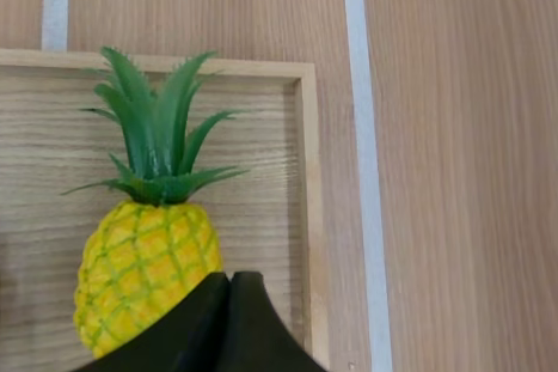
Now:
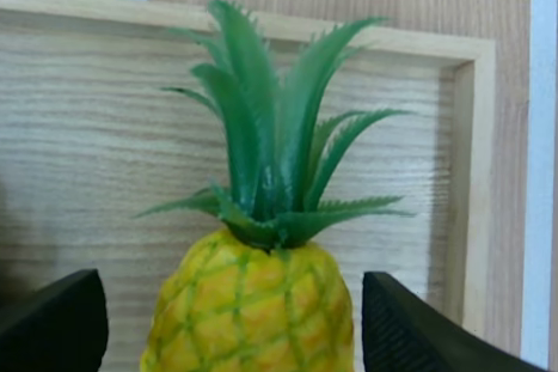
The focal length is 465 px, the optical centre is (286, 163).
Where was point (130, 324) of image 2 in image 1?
[67, 287]
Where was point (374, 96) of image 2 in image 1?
[238, 107]
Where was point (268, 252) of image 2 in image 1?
[156, 206]
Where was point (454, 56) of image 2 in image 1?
[287, 76]
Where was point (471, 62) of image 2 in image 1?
[299, 79]
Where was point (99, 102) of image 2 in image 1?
[35, 125]
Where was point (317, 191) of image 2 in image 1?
[188, 164]
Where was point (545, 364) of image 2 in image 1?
[385, 292]
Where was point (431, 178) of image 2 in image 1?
[284, 162]
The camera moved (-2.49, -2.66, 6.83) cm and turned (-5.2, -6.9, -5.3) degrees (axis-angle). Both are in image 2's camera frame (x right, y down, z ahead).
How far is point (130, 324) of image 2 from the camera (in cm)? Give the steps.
Same point in image 1: (67, 287)
Lens distortion: small
Without the rotation = (67, 287) rotated by (5.2, 6.9, 5.3) degrees = (127, 221)
Disparity in y = 221 − 324 = -103 px
Pixels from centre = 221 − 163 = 58 px
Depth = (focal length × move down − pixels from centre × move ahead) ÷ disparity = (465 × (-2.66) − 58 × 6.83) ÷ (-103) = (-1236.9 − 396.14) ÷ (-103) = -1633.04 ÷ (-103) = 15.9 cm
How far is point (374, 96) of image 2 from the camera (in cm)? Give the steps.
Same point in image 1: (238, 107)
Lens distortion: small
Without the rotation = (238, 107) rotated by (5.2, 6.9, 5.3) degrees = (301, 62)
Disparity in x = 301 − 374 = -73 px
Pixels from centre = 301 − 286 = 15 px
Depth = (focal length × move right − pixels from centre × move ahead) ÷ disparity = (465 × (-2.49) − 15 × 6.83) ÷ (-73) = (-1157.85 − 102.45) ÷ (-73) = -1260.3 ÷ (-73) = 17.3 cm
